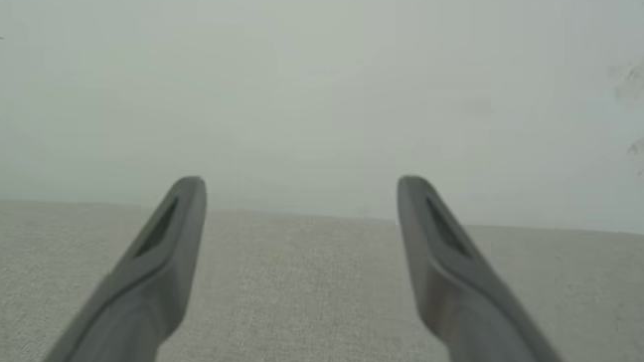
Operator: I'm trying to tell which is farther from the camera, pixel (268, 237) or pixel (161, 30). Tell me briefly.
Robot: Pixel (161, 30).
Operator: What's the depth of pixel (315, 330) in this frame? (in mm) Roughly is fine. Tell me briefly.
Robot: Estimated at 327 mm.
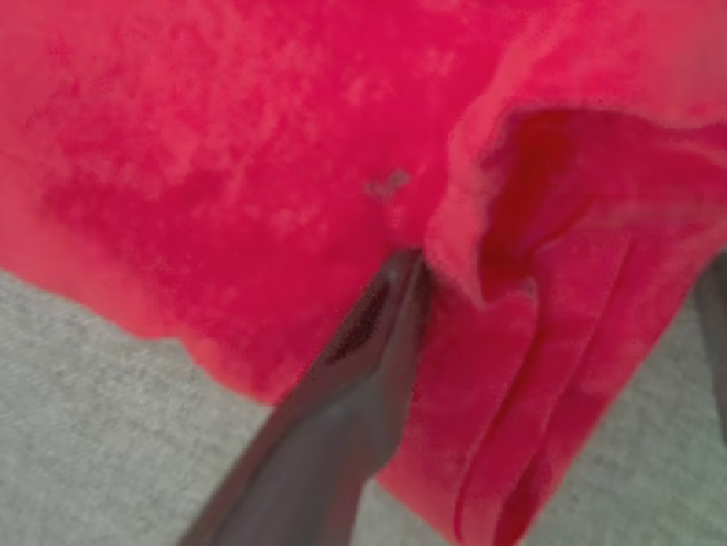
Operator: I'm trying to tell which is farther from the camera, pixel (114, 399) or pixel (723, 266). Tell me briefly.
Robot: Pixel (114, 399).
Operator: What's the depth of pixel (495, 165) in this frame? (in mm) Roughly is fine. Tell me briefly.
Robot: Estimated at 86 mm.
